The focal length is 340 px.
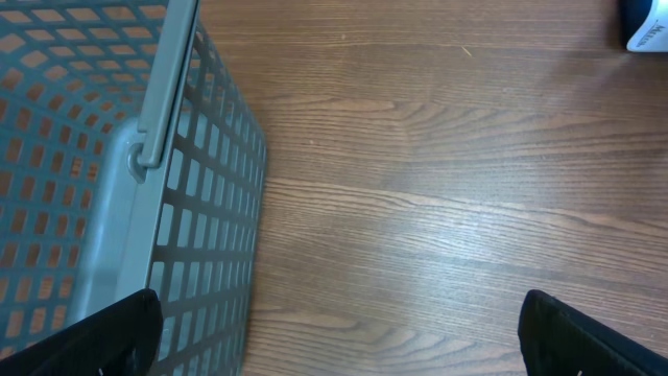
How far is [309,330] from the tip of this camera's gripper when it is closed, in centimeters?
34.9

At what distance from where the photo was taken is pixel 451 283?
1.312 ft

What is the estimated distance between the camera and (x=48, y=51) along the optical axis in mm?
355

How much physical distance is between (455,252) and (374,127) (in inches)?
7.45

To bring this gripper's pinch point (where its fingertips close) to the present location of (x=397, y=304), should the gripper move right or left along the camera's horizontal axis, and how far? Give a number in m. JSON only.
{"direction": "right", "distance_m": 0.074}

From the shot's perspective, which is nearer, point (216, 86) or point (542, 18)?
point (216, 86)

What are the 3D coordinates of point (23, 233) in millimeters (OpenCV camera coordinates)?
(-344, 48, 369)

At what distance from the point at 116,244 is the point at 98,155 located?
0.423 ft

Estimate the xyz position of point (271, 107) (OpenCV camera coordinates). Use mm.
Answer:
(-92, -118, 485)

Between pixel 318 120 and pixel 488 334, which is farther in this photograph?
pixel 318 120

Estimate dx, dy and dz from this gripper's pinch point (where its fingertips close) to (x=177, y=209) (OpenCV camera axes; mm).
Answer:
(-109, -20, 140)

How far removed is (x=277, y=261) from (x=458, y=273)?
22.5 centimetres

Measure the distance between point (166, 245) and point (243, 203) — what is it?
0.495ft

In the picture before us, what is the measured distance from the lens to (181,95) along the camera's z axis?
0.20m

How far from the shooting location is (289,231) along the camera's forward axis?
44.3 cm

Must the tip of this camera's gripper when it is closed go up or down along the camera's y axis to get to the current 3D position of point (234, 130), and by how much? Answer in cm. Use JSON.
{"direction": "up", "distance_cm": 9.3}

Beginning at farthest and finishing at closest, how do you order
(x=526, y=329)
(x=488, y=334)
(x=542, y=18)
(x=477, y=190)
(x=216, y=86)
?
1. (x=542, y=18)
2. (x=477, y=190)
3. (x=488, y=334)
4. (x=216, y=86)
5. (x=526, y=329)

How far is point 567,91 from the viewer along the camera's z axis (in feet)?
1.40

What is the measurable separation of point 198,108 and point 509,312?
15.21 inches

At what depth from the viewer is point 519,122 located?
16.84 inches

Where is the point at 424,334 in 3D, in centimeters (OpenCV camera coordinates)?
(10.3, 16.9, 39.3)

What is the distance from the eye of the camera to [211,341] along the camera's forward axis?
311mm

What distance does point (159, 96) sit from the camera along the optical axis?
0.19 metres

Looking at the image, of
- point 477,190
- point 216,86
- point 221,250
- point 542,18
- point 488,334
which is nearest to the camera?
point 216,86

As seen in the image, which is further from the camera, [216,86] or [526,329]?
[216,86]

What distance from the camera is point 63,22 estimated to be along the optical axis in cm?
31.6

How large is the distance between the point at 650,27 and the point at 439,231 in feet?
1.10
